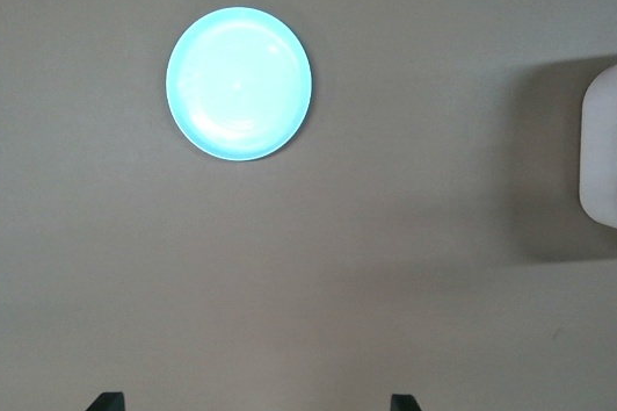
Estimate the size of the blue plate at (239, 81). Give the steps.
Actual span ~ 18.7 cm
Edge pixels: (185, 31), (291, 136)
Span in the image = sqrt((291 - 185)**2 + (136 - 31)**2) = 149 px
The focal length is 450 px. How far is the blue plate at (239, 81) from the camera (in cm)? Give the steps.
Distance from the camera = focal length * actual span / span in the image = 450 * 18.7 / 149 = 56.5 cm
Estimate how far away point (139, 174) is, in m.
0.614
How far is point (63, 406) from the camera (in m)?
0.690
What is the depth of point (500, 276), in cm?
61.5
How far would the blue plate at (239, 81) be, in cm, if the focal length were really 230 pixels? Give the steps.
Distance from the camera = focal length * actual span / span in the image = 230 * 18.7 / 149 = 28.9 cm
